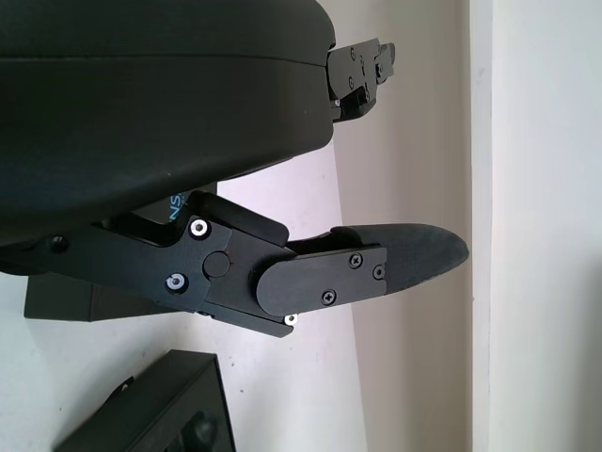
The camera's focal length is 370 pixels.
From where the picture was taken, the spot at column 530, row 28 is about 46 centimetres away.
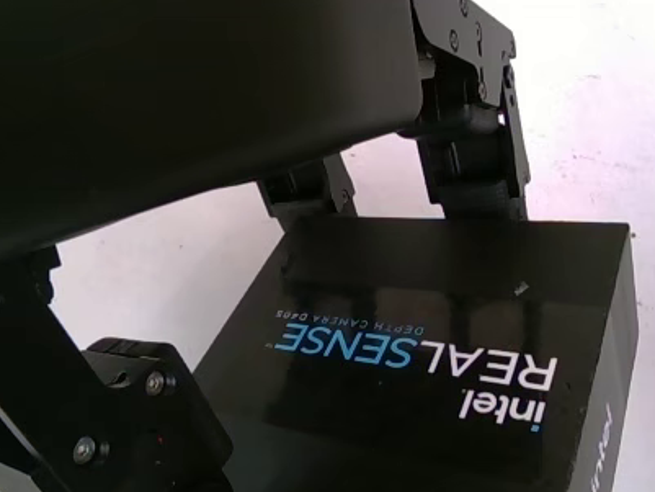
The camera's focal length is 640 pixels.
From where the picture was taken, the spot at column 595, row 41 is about 29 centimetres away.
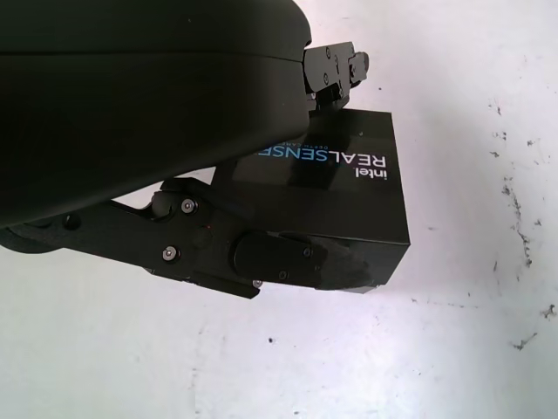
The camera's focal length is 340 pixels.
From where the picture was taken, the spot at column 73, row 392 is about 20 centimetres away.
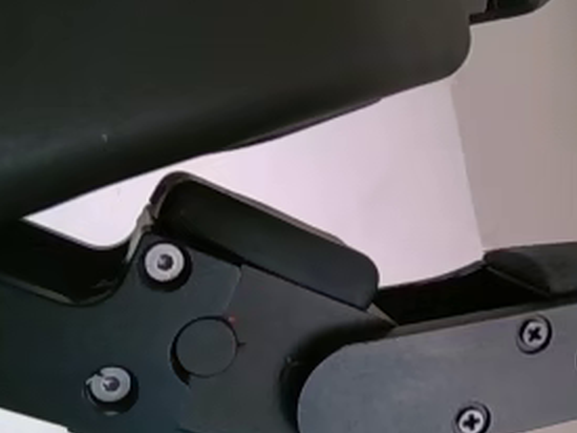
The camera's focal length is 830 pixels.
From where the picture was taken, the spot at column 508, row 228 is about 60 centimetres away.
